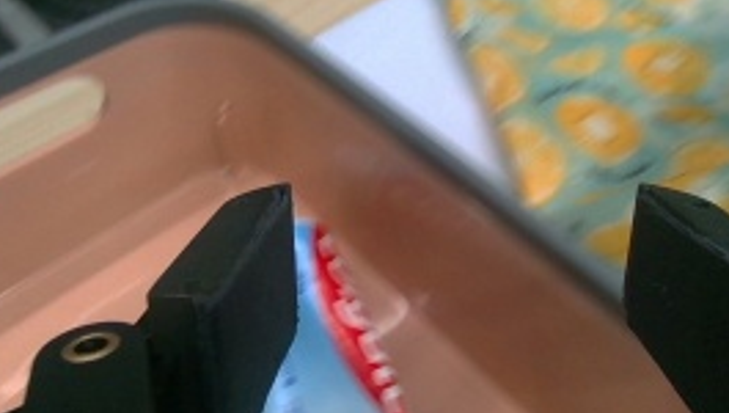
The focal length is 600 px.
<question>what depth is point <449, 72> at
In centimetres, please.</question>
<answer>Roughly 33 centimetres</answer>
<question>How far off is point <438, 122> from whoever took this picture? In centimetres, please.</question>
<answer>Roughly 31 centimetres</answer>
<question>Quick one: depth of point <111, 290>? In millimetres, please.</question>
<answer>Roughly 244 millimetres</answer>
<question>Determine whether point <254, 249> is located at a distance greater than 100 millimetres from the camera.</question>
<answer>No</answer>
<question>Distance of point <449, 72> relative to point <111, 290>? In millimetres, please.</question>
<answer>Roughly 199 millimetres</answer>
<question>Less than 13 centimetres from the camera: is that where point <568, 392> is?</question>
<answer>No</answer>
